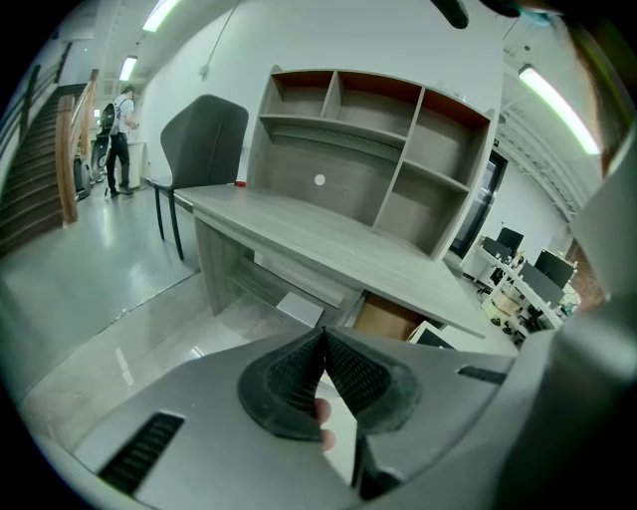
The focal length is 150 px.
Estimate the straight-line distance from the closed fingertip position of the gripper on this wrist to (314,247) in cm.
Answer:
20.8

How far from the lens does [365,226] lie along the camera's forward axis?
0.571m

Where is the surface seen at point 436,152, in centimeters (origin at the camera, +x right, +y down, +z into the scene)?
(43.3, -38.0, 41.6)

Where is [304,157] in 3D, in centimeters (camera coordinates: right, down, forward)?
(-7.5, -44.0, 61.4)

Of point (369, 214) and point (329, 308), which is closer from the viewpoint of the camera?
point (369, 214)

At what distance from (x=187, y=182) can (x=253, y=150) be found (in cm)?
32.2

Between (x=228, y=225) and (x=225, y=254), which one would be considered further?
(x=225, y=254)

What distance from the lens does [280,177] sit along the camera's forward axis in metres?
0.694

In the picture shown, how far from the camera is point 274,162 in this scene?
672mm

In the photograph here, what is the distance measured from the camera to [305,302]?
710mm

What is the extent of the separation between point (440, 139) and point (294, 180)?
2.117 ft

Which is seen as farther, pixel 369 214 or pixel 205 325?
pixel 205 325

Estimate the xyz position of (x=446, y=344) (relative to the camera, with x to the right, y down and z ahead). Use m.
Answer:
(0.149, 0.107, 0.131)

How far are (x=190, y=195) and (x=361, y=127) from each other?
0.595 m

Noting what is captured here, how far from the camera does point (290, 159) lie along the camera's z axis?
640 millimetres

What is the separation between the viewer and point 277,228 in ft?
1.108

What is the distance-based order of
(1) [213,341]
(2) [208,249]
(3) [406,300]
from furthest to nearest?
(1) [213,341]
(2) [208,249]
(3) [406,300]

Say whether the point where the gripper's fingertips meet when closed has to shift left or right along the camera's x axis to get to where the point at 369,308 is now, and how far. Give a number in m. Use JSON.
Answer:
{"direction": "right", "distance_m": 0.117}

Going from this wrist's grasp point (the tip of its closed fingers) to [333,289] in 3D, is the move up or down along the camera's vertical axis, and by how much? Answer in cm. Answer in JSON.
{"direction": "down", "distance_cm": 2.5}

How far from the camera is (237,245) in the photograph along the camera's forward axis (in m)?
0.722

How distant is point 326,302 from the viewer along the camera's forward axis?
0.740 metres

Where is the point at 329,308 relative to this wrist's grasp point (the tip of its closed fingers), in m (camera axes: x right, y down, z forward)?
(0.037, 0.207, 0.589)

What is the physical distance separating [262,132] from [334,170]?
0.383 metres

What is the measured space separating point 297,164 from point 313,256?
0.566 meters

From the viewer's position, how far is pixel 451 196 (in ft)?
1.456

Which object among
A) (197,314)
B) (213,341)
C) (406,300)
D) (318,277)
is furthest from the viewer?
(197,314)

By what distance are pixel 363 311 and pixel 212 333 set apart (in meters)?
0.819
